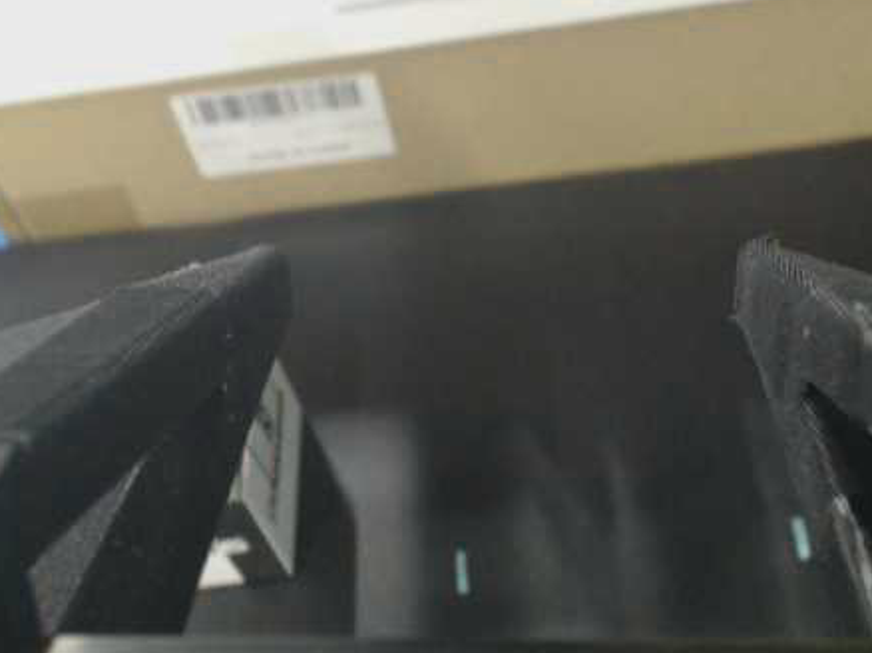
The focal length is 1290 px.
- camera-to-barcode sticker at pixel (x=319, y=122) distance: 433 mm
- real length of the barcode sticker at pixel (x=319, y=122): 68 mm
